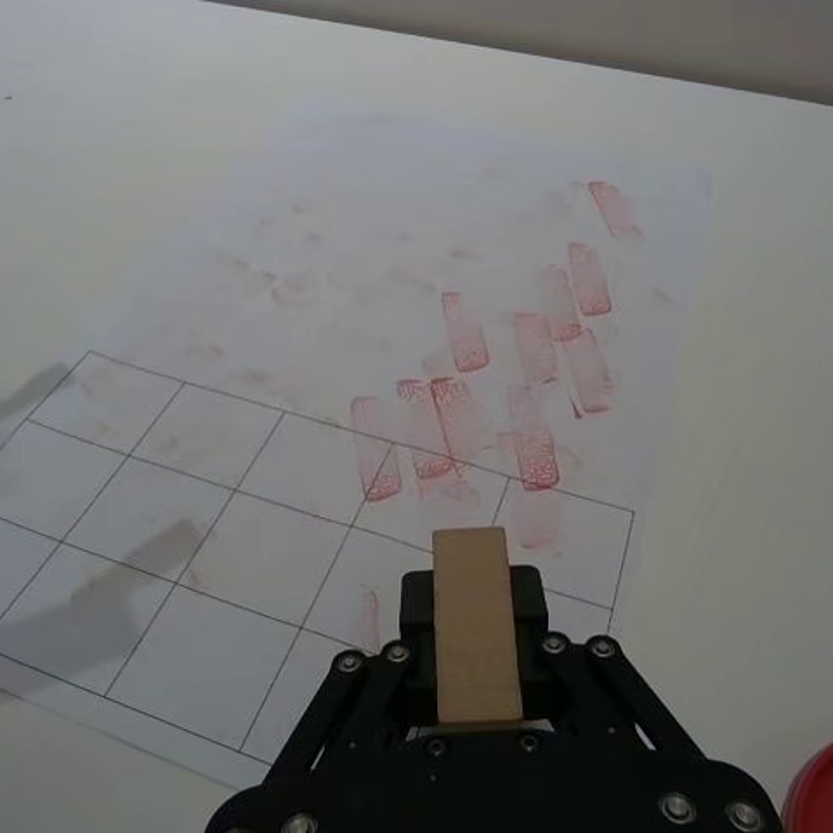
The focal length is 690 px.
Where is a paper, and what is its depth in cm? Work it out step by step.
Position in the image: (413, 330)
Endpoints: (56, 390), (641, 517)
Size in the image = √((641 - 56)² + (517 - 390)²) = 599 px
Physical size ≈ 20.3 cm
Distance from the camera = focal length · physical size / size in the image = 690 · 20.3 / 599 = 23.4 cm
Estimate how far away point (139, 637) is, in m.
0.187
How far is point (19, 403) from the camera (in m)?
0.234
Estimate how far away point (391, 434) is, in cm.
22.9
